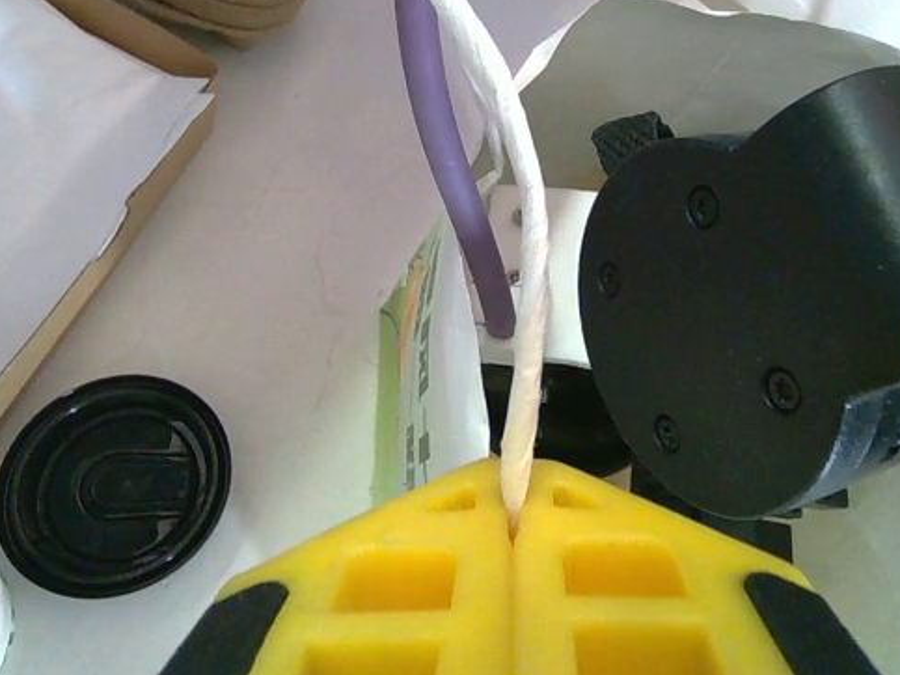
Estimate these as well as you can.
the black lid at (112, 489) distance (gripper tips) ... 29.2 cm
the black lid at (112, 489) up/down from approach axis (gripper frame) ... down by 16.7 cm
